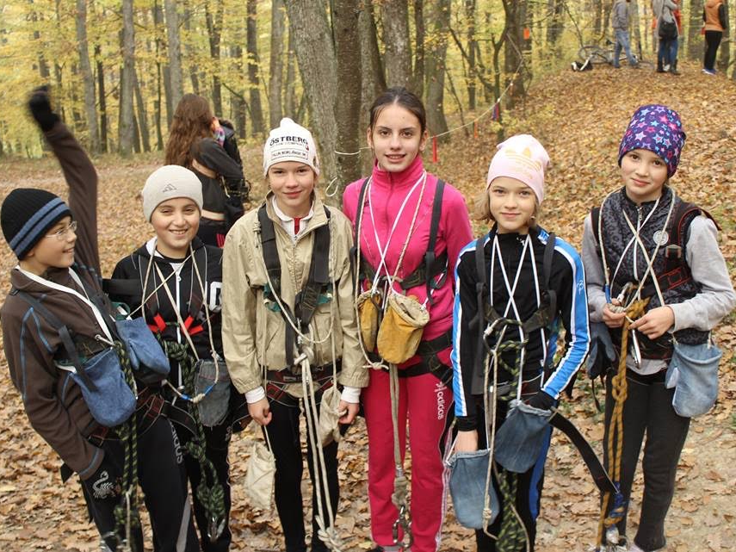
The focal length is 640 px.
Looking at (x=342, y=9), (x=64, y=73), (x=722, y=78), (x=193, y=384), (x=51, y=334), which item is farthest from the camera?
(x=64, y=73)

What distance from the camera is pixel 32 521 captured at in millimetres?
5156

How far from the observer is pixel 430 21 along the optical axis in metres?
19.3

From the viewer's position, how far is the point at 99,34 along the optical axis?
2645 cm

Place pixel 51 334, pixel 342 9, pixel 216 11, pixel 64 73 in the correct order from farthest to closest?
pixel 64 73 → pixel 216 11 → pixel 342 9 → pixel 51 334

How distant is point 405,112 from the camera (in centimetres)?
321

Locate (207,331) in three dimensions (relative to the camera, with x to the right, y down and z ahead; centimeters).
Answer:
(-87, 30, 346)

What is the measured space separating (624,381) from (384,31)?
1088 centimetres

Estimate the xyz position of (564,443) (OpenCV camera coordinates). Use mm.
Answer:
(1614, 1374, 5295)

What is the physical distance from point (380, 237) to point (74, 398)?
5.49 ft

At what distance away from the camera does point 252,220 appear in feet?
11.0

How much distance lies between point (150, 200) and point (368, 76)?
929 centimetres

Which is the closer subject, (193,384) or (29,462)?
(193,384)

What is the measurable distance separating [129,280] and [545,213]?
8.12 meters

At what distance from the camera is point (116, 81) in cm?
4125

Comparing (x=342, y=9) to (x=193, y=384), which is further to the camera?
(x=342, y=9)

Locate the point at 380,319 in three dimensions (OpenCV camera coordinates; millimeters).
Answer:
(63, 228, 3340)

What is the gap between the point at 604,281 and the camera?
3279mm

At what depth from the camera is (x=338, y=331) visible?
3.40 meters

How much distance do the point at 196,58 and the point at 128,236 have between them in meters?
15.0

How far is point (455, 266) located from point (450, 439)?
924 millimetres

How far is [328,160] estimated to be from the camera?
304 inches
